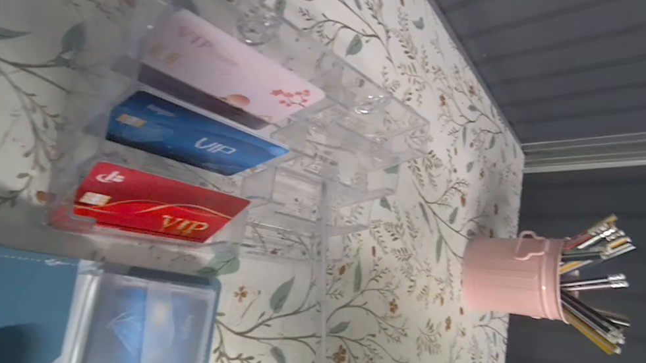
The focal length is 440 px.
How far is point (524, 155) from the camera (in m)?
0.77
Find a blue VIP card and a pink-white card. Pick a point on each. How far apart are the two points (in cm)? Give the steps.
Blue VIP card: at (194, 133), depth ≈ 21.4 cm
Pink-white card: at (236, 72), depth ≈ 20.4 cm
Gap across the image ≈ 3.3 cm
Depth gap = 21.4 - 20.4 = 1.0 cm
Straight-line distance = √(gap across the image² + depth gap²) = √(3.3² + 1.0²) = 3.4 cm
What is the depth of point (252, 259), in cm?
31.5
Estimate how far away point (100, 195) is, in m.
0.21
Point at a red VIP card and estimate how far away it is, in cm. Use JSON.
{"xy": [160, 215], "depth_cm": 23.7}
